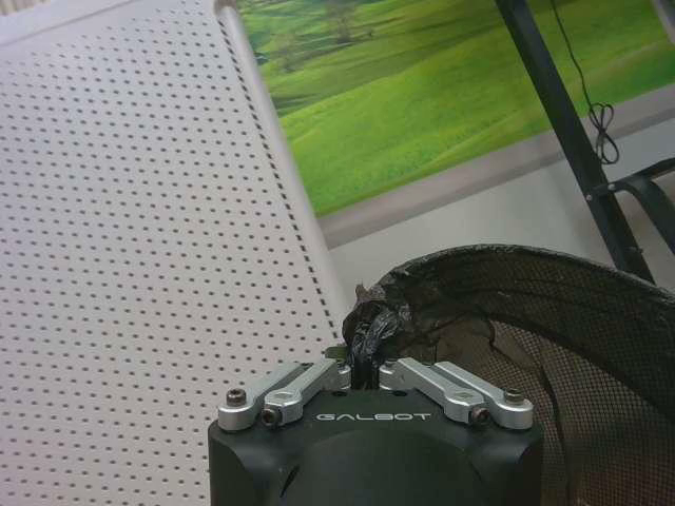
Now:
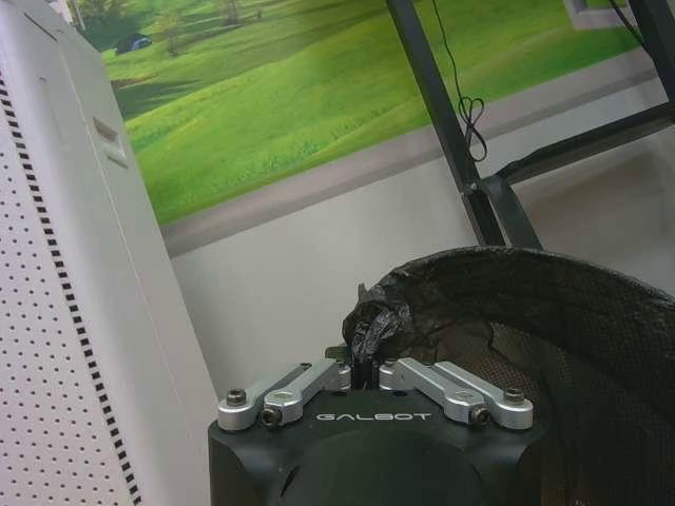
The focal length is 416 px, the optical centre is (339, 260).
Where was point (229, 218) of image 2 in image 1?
[347, 225]
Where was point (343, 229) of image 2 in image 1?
[459, 235]
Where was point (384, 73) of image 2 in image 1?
[492, 86]
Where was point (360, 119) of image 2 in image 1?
[471, 130]
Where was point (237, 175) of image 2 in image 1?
[354, 184]
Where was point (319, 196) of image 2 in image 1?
[434, 203]
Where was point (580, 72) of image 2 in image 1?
out of view
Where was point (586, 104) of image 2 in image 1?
out of view
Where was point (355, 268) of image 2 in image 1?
hidden
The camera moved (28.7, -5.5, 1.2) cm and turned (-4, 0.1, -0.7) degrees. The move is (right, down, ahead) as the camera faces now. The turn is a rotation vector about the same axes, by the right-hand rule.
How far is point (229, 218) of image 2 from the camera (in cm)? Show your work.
Match in image 1: (347, 225)
Lens distortion: small
With the camera's turn undone = (347, 225) rotated by (4, -0.1, 0.7) degrees = (347, 196)
Shift in x = 347 - 229 = 118 px
Pixels from centre = 347 - 339 = 8 px
Depth = (focal length * move right - pixels from centre * move ahead) / shift = (416 * 28.7 - 8 * 1.2) / 118 = (11939.2 - 9.6) / 118 = 11929.6 / 118 = 101.1 cm
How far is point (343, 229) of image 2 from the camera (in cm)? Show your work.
Match in image 1: (459, 235)
Lens distortion: small
With the camera's turn undone = (459, 235) rotated by (4, -0.1, 0.7) degrees = (459, 207)
Shift in x = 459 - 343 = 116 px
Pixels from centre = 459 - 339 = 120 px
Depth = (focal length * move right - pixels from centre * move ahead) / shift = (416 * 28.7 - 120 * 1.2) / 116 = (11939.2 - 144) / 116 = 11795.2 / 116 = 101.7 cm
